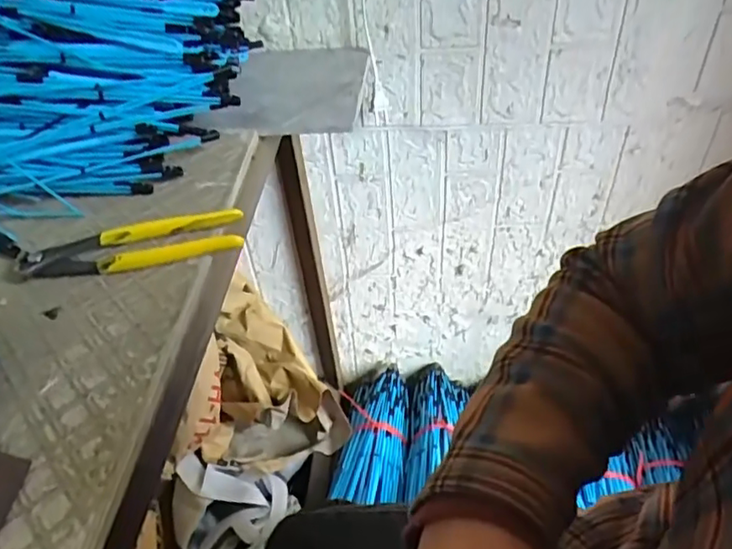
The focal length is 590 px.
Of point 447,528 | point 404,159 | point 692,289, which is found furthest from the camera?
point 404,159

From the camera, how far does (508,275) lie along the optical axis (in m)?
0.933

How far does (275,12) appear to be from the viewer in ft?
2.220

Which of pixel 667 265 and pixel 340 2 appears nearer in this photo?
pixel 667 265

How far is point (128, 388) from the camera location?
1.177 feet

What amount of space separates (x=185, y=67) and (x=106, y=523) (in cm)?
38.5

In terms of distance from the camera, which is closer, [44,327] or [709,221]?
[709,221]

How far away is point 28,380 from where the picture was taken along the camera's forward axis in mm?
372

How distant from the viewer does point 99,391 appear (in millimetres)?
360

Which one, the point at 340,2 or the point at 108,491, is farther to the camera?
the point at 340,2

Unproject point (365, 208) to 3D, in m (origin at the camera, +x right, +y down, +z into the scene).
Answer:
(0.000, -0.097, 0.861)

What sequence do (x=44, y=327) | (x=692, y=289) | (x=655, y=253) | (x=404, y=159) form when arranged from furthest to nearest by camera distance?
(x=404, y=159) > (x=44, y=327) > (x=655, y=253) > (x=692, y=289)

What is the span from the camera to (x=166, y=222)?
0.457 m

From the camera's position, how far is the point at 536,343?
0.999 feet

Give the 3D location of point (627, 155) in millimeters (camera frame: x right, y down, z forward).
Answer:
(343, -156, 763)

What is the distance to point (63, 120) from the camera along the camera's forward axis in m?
0.523

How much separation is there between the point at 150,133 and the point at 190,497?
568mm

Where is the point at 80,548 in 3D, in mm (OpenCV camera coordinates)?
(-140, 135, 290)

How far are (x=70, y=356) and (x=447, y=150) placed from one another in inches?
21.48

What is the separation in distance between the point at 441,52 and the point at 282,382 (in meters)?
0.525

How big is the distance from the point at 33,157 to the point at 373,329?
25.20 inches

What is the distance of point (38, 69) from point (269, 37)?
0.275 metres

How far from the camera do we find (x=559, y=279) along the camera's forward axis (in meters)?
0.336
